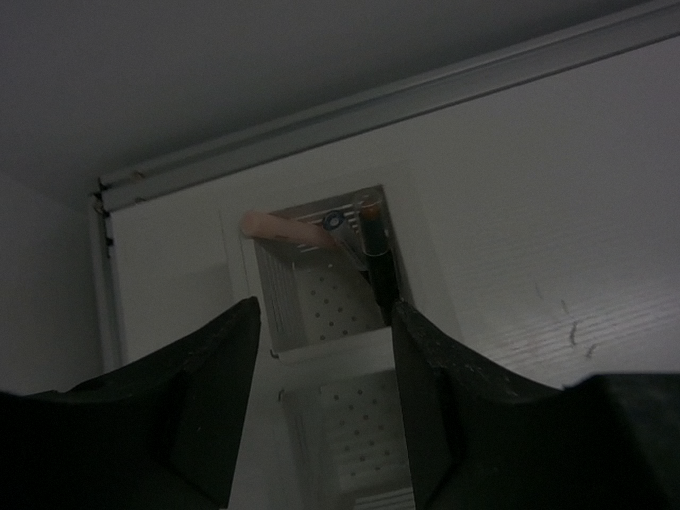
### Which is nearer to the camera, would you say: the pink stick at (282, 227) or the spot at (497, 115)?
The pink stick at (282, 227)

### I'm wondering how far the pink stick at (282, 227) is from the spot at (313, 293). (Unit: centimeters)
10.6 cm

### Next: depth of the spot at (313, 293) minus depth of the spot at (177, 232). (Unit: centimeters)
-5.4 cm

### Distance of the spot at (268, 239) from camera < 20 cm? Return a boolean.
False

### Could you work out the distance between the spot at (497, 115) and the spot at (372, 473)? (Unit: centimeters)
30.6 cm

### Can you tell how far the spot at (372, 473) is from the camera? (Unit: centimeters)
28.1 cm

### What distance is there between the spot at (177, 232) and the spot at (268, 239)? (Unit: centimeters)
16.9 cm

